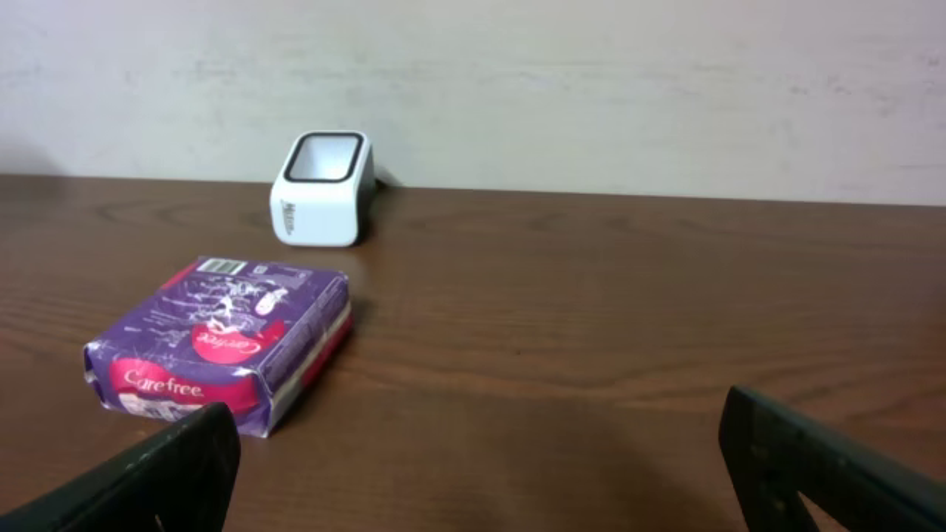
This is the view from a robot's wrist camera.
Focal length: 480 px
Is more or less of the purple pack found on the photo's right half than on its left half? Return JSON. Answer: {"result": "less"}
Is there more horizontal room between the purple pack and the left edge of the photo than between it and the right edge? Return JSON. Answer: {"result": "no"}
